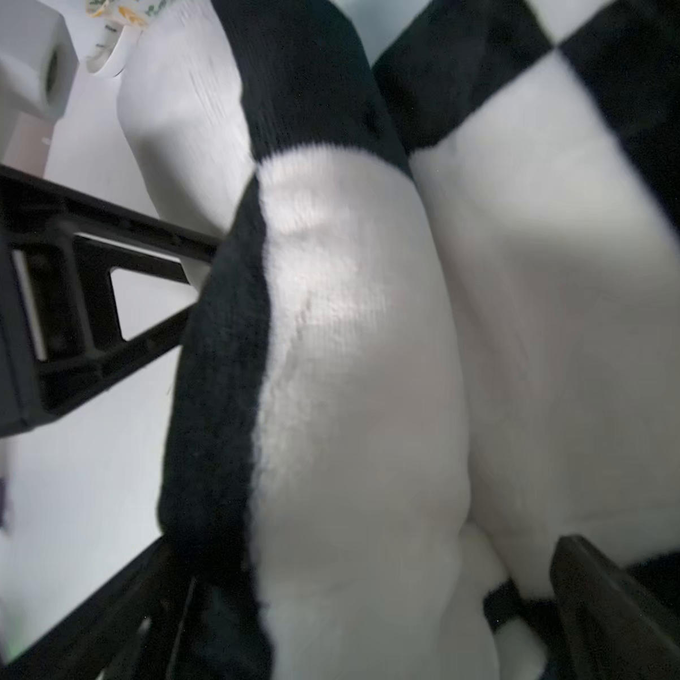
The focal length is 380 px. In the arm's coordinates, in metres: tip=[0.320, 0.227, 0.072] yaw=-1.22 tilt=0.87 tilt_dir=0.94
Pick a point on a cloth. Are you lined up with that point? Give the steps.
Cloth: pixel (549, 310)
Where the gripper would land if lowered vertically: (369, 554)
Offset right in the picture ≈ 0.040 m
Offset up in the picture ≈ 0.065 m
Picture right, in the arm's axes = (cos(yaw), sin(yaw)) = (cos(-1.22), sin(-1.22)) = (0.344, -0.939)
Picture up, in the arm's axes = (-sin(yaw), cos(yaw)) = (0.939, 0.344)
Move = offset right × picture right + offset up × picture up = 0.040 × (0.344, -0.939) + 0.065 × (0.939, 0.344) = (0.075, -0.015) m
Target = tip + move = (0.320, 0.227) + (0.075, -0.015) = (0.395, 0.212) m
Length of the move = √(0.075² + (-0.015)²) = 0.076 m
Lined up (within 0.02 m)? 0.076 ≥ 0.02, so no
